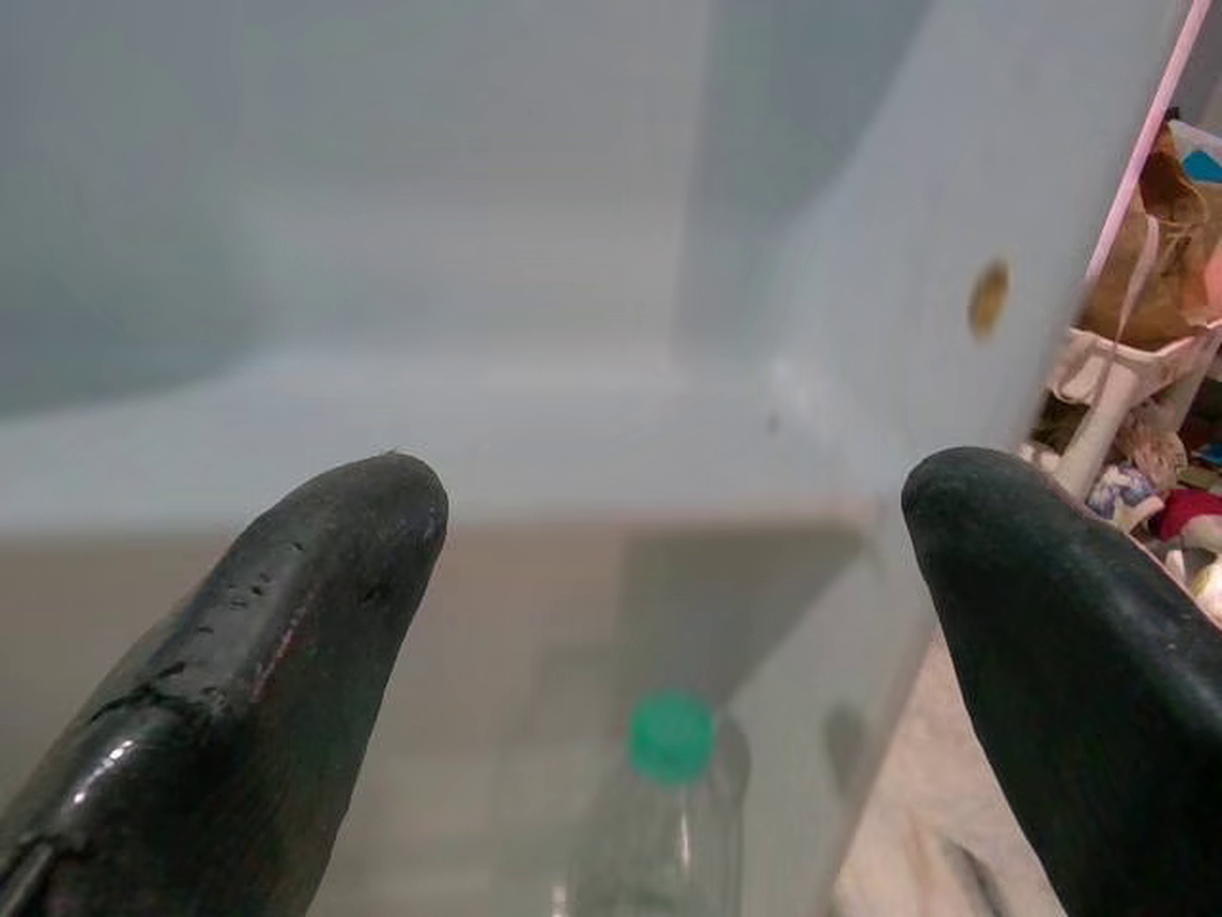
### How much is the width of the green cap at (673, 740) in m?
0.030

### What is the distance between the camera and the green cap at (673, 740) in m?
0.267

